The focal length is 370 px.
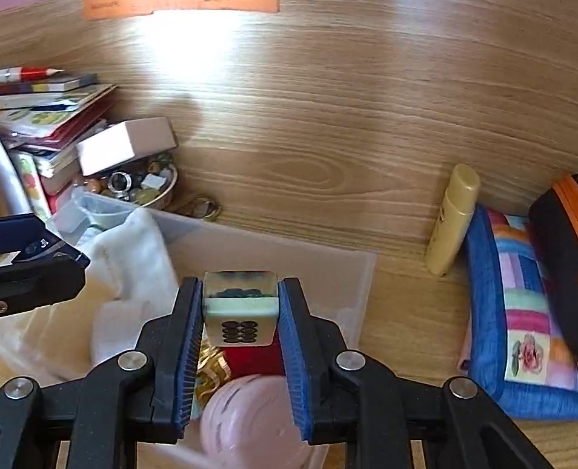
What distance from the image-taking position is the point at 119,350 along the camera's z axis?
0.570 ft

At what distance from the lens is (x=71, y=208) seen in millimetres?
314

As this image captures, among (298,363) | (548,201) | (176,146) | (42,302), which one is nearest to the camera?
(298,363)

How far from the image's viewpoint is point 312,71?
11.75 inches

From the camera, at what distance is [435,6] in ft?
0.78

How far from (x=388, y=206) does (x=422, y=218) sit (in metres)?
0.04

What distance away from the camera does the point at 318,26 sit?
10.70 inches

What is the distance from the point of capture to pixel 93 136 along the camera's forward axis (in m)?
0.31

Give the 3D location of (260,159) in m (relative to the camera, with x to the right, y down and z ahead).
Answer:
(-0.028, -0.074, 0.364)

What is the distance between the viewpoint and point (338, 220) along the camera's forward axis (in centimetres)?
38.5

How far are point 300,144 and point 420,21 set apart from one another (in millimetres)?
159

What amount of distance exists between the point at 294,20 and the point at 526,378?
0.32m

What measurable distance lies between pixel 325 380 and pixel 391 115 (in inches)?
10.87

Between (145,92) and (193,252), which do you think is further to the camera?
(145,92)

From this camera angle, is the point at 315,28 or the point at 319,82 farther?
the point at 319,82

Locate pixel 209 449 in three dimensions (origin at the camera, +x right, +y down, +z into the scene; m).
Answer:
(-0.036, 0.111, 0.165)

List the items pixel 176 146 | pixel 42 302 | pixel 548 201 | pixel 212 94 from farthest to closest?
pixel 176 146
pixel 212 94
pixel 548 201
pixel 42 302

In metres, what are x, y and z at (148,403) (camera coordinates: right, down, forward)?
(-0.028, 0.036, 0.069)

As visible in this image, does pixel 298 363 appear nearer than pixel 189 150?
Yes

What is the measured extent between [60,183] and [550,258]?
0.44 meters

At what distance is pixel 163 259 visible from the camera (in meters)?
0.27

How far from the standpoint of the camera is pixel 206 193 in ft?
1.32

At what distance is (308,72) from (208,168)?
149 millimetres
